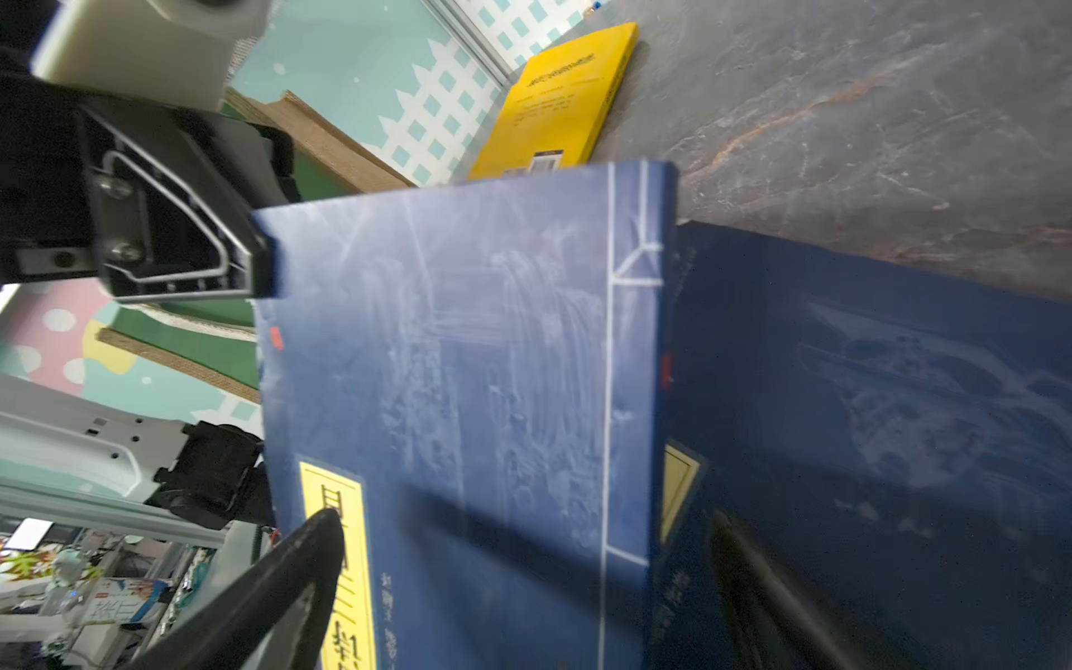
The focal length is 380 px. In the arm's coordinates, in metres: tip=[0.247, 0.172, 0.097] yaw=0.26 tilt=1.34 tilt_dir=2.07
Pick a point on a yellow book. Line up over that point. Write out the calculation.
Yellow book: pixel (560, 99)
Spot straight below the gripper: (529, 537)
Gap right in the image ≈ 0.006 m
Gap up in the image ≈ 0.397 m
Image right, in the arm's axes = (cos(yaw), sin(yaw)) = (cos(0.26), sin(0.26)) = (0.966, 0.257)
Image up, in the arm's axes = (-sin(yaw), cos(yaw)) = (-0.257, 0.966)
Move = gap right × image right + gap up × image up = 0.006 × (0.966, 0.257) + 0.397 × (-0.257, 0.966) = (-0.096, 0.385) m
Target = tip + move = (0.247, 0.172) + (-0.096, 0.385) = (0.151, 0.557) m
Length of the move = √((-0.096)² + 0.385²) = 0.397 m
Lined up before the move (within 0.02 m)? 0.397 ≥ 0.02, so no
